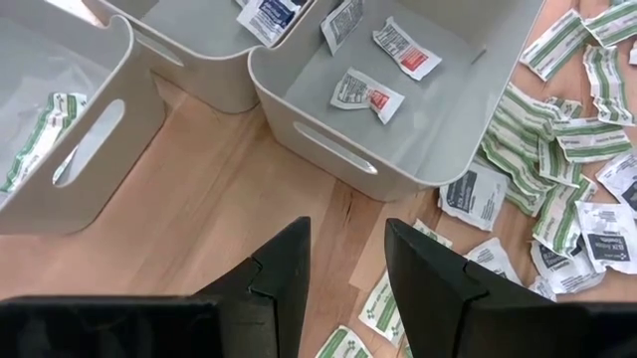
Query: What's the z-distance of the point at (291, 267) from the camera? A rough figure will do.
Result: Looks like 3 inches.
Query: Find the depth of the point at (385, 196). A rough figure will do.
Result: The depth is 9 inches.
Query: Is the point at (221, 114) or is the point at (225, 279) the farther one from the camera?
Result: The point at (221, 114) is the farther one.
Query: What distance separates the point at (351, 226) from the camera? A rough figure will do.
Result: About 9 inches.
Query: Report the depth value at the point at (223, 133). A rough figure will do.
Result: Depth: 10 inches.
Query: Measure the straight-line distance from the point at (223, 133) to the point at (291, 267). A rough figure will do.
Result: 8 inches
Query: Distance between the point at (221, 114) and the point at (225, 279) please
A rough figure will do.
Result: Just about 8 inches.
